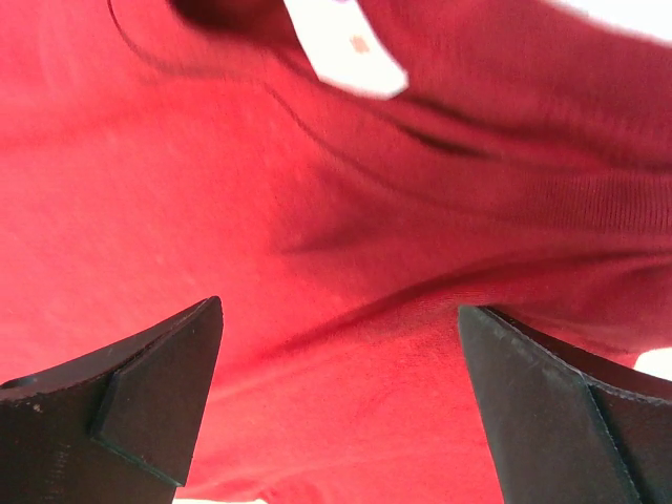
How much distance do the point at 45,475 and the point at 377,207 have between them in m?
0.100

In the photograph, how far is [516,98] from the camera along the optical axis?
10.3 centimetres

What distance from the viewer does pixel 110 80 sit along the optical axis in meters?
0.137

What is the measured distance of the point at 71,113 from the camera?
152 mm

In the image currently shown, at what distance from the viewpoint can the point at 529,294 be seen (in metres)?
0.127

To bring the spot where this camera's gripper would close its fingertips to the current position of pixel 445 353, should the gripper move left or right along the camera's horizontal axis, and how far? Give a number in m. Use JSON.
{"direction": "right", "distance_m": 0.040}

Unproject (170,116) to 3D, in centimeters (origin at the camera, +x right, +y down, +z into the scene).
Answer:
(-6.0, -4.9, 14.1)

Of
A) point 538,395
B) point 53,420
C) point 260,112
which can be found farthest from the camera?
point 260,112

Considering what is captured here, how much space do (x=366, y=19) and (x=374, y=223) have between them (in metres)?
0.058

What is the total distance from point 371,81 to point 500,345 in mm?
81

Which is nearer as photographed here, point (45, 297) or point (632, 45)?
point (632, 45)

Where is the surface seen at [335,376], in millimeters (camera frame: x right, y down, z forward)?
(-4, 53, 187)

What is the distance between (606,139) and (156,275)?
0.589ft

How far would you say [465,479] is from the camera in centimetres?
19.8

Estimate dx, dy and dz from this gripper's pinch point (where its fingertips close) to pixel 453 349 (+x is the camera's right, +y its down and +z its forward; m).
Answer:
(0.042, 0.016, 0.005)

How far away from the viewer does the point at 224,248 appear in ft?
0.549

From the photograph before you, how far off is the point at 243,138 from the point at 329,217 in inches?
1.53

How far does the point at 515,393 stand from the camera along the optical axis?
10.4 cm

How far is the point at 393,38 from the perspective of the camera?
0.105 m

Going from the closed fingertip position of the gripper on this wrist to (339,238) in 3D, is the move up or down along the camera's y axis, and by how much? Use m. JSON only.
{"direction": "up", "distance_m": 0.025}

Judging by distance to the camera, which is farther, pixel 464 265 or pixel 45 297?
pixel 45 297

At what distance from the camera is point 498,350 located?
114mm

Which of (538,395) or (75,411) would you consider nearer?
(75,411)

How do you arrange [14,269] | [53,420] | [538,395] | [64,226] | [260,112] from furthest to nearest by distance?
[14,269]
[64,226]
[260,112]
[538,395]
[53,420]

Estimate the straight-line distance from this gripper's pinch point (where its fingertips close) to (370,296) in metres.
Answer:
0.013

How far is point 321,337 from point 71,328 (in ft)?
0.539

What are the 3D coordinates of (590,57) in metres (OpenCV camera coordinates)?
(0.057, -0.047, 0.095)
